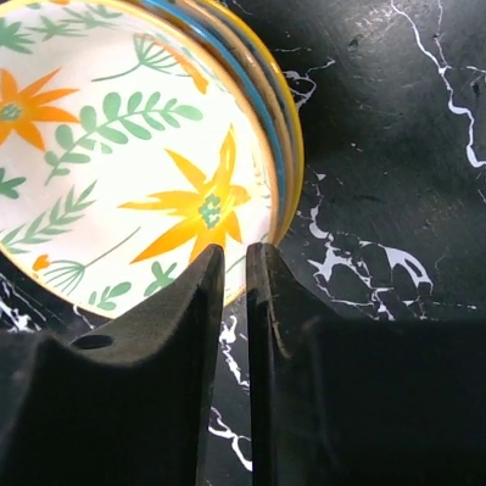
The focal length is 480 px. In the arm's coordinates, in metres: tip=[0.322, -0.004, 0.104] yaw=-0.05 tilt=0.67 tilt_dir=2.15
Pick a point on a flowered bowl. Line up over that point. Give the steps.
Flowered bowl: pixel (107, 151)
Going straight down, the gripper lands at: (260, 229)
Gap right in the picture ≈ -0.079 m
Gap up in the picture ≈ 0.014 m
Picture right, in the arm's axes = (cos(yaw), sin(yaw)) = (cos(-0.05), sin(-0.05)) = (0.999, -0.050)
Picture up, in the arm's axes = (-sin(yaw), cos(yaw)) = (0.050, 0.999)
Move = gap right × picture right + gap up × picture up = -0.079 × (0.999, -0.050) + 0.014 × (0.050, 0.999) = (-0.078, 0.018) m
New position = tip + move = (0.322, -0.004) + (-0.078, 0.018) = (0.244, 0.014) m
Length of the move = √((-0.078)² + 0.018²) = 0.080 m
Already lined up (within 0.02 m)? 0.080 ≥ 0.02, so no
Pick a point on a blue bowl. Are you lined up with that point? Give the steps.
Blue bowl: pixel (151, 4)
Going straight down, the gripper lands at: (260, 229)
Gap right in the picture ≈ -0.026 m
Gap up in the picture ≈ 0.072 m
Picture right, in the arm's axes = (cos(yaw), sin(yaw)) = (cos(-0.05), sin(-0.05)) = (0.999, -0.050)
Picture up, in the arm's axes = (-sin(yaw), cos(yaw)) = (0.050, 0.999)
Move = gap right × picture right + gap up × picture up = -0.026 × (0.999, -0.050) + 0.072 × (0.050, 0.999) = (-0.022, 0.073) m
New position = tip + move = (0.322, -0.004) + (-0.022, 0.073) = (0.300, 0.069) m
Length of the move = √((-0.022)² + 0.073²) = 0.076 m
Lined up (within 0.02 m)? 0.076 ≥ 0.02, so no
